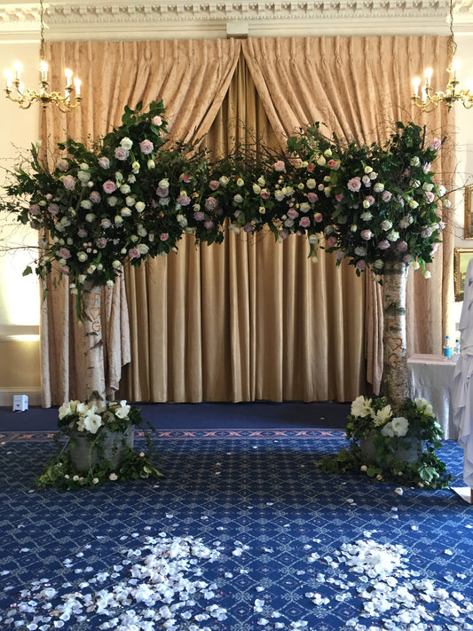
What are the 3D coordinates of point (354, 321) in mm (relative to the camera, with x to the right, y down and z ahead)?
(1513, 80, 7355)

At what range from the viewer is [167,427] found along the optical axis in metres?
6.27

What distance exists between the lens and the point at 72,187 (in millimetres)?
4172

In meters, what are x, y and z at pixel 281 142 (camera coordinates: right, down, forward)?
(0.57, -2.18, 7.23)

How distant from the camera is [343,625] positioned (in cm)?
263

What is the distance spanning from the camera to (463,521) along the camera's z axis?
148 inches

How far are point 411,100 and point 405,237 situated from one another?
11.6 ft

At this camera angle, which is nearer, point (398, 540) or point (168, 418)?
point (398, 540)

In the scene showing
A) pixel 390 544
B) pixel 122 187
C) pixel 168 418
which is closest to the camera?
pixel 390 544

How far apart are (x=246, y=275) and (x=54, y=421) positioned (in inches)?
115

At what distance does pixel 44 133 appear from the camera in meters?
7.38

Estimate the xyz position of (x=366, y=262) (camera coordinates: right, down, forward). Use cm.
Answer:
(105, -43, 461)

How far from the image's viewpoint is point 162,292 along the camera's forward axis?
7.43 m

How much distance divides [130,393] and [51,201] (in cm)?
374

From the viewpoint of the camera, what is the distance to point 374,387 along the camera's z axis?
7148mm

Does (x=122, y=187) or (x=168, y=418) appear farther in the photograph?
(x=168, y=418)

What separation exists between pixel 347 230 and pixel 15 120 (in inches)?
203

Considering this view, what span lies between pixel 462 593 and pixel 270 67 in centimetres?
634

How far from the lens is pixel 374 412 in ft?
15.1

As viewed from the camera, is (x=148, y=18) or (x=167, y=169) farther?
(x=148, y=18)

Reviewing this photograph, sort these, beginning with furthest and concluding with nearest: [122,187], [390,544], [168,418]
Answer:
[168,418] → [122,187] → [390,544]

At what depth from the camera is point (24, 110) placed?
7449 millimetres

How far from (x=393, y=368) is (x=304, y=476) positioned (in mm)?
1123
